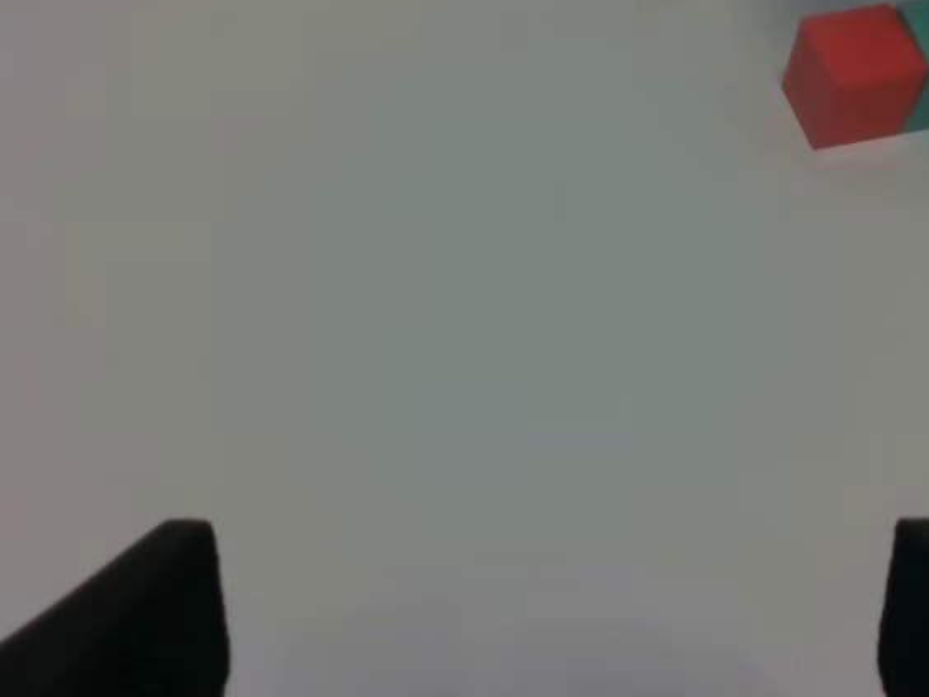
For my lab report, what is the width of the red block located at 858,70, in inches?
Around 2.3 in, I'd say.

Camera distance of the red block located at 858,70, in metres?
Roughly 0.393 m.

